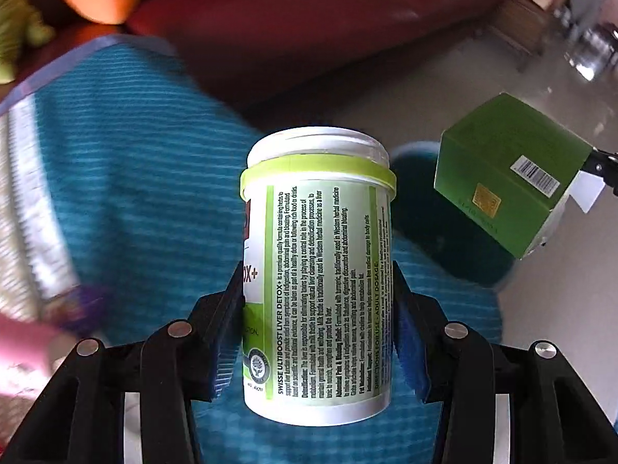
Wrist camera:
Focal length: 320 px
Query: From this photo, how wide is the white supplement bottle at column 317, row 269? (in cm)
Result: 4.7 cm.
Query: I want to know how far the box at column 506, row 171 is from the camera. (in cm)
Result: 18.4 cm.
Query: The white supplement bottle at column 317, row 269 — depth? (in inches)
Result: 3.5 in.
